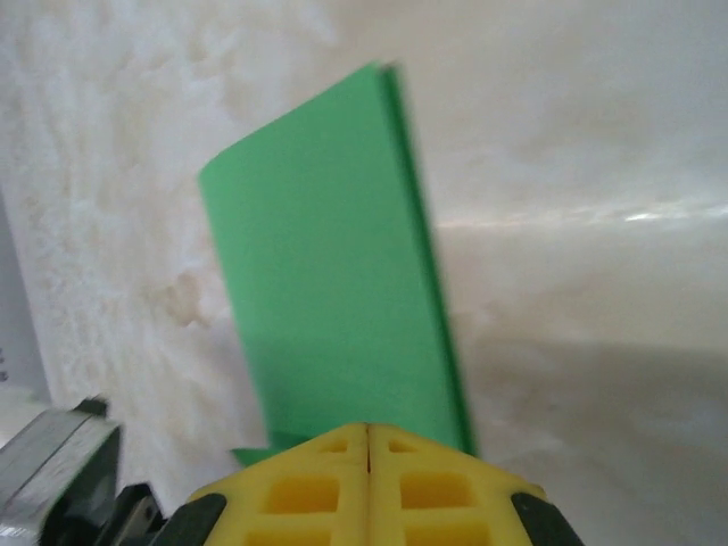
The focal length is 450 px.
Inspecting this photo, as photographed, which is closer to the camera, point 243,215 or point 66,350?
point 243,215

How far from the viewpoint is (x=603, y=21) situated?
2.84 inches

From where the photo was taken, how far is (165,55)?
0.180 m

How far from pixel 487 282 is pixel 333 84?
66mm

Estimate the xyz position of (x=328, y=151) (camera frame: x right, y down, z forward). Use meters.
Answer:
(-0.010, -0.035, 0.124)

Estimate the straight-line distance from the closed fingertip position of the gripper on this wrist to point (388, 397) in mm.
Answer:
33

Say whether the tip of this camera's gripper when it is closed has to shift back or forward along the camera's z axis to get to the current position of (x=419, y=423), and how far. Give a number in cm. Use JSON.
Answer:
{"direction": "forward", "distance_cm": 2.6}

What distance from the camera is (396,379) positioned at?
0.402 ft

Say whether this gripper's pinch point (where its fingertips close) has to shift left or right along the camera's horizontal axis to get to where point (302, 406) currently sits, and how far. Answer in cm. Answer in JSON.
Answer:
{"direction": "left", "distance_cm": 2.3}

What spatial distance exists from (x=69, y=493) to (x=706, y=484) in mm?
149

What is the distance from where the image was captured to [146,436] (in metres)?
0.312

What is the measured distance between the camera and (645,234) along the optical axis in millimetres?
74

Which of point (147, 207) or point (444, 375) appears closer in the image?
point (444, 375)

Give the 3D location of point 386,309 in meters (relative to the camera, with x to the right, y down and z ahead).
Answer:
(0.006, 0.009, 0.120)

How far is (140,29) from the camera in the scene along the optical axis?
0.192 meters

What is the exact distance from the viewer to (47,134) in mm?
344

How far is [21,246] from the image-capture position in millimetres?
541

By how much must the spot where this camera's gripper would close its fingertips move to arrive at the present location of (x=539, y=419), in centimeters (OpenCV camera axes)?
(3.7, -0.5, 0.1)

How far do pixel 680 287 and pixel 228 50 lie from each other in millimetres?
146

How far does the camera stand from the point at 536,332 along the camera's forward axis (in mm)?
91

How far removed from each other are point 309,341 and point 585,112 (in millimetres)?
103

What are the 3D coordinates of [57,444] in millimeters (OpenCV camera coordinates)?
(-88, 48, 126)

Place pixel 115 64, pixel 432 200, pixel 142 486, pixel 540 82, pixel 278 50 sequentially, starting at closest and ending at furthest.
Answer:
1. pixel 540 82
2. pixel 432 200
3. pixel 278 50
4. pixel 142 486
5. pixel 115 64

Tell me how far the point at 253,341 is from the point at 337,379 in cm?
4.9

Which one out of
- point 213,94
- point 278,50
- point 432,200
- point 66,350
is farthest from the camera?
point 66,350

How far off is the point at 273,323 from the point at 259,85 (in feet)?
0.261

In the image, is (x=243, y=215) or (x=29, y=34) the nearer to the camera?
(x=243, y=215)
